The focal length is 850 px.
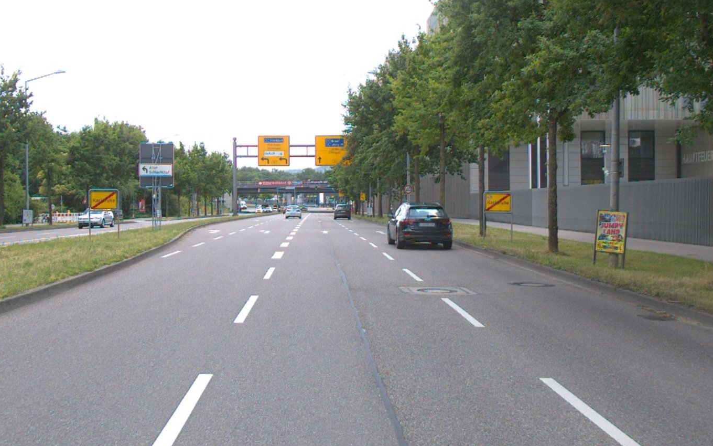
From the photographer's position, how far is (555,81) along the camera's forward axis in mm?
20516

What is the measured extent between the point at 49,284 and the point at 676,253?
17.6 meters

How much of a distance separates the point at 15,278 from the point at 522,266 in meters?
11.2

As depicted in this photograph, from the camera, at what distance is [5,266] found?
1570 cm

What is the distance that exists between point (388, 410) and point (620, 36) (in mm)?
14420

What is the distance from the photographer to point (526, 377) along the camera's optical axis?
7451 millimetres

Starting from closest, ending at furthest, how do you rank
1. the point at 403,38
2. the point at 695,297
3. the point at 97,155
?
the point at 695,297
the point at 403,38
the point at 97,155

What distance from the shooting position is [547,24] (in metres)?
21.1

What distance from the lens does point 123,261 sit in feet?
59.7

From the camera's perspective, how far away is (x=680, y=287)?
13.3m

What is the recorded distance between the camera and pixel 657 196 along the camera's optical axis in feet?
109

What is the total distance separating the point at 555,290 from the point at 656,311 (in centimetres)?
261

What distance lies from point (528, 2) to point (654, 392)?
16829 millimetres

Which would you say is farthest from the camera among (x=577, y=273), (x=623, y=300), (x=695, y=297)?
(x=577, y=273)

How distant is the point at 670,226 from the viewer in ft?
105

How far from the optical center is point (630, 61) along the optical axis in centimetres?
1629

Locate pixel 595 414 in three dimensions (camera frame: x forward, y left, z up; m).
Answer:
(6.22, -1.72, -1.32)

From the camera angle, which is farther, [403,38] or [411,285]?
[403,38]

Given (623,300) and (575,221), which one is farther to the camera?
(575,221)

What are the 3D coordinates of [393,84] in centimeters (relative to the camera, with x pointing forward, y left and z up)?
(4621, -202, 721)

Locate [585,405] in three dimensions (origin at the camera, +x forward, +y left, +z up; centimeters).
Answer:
(639, -170, -130)

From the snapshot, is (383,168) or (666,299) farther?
(383,168)

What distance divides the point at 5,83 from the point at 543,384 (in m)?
50.8
